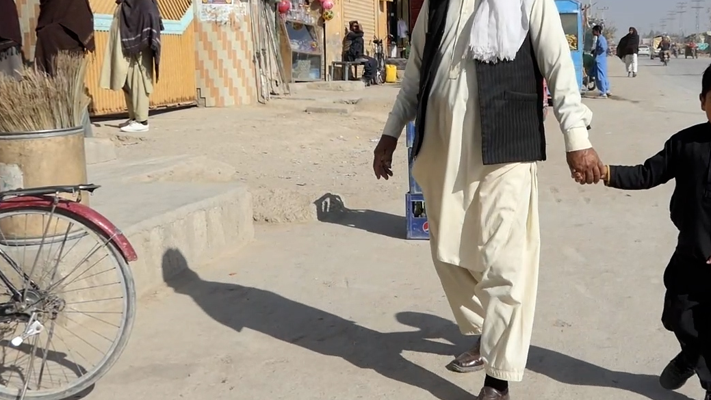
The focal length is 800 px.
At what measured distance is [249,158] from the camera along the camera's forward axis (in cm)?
791

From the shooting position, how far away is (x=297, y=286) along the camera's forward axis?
4.44m

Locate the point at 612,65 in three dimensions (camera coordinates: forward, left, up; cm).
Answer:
(4115, -1371, 713)

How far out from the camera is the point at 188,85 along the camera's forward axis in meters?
11.5

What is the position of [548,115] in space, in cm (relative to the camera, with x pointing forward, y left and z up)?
(1486, -366, 161)

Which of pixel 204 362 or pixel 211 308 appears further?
pixel 211 308

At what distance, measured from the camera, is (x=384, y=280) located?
449 centimetres

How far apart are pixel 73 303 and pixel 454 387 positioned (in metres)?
1.65

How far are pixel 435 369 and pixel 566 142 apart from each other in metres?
1.09

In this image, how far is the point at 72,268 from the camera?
332cm

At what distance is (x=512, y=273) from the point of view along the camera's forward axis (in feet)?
8.96

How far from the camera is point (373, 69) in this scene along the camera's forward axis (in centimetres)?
1722

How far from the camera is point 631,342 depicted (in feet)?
11.3

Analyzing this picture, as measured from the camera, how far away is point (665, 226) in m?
5.48

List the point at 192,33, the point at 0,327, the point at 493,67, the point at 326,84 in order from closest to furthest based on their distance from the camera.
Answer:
1. the point at 493,67
2. the point at 0,327
3. the point at 192,33
4. the point at 326,84

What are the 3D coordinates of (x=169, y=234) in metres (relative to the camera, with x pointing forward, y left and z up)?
(4.45, 0.98, -0.18)

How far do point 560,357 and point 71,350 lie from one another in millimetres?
2042

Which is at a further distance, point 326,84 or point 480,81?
point 326,84

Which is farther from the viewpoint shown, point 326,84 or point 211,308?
point 326,84

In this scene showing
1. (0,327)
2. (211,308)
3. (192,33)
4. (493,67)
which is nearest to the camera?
(493,67)

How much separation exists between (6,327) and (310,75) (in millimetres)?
13399

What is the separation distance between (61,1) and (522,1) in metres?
5.53

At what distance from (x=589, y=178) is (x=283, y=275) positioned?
234 cm
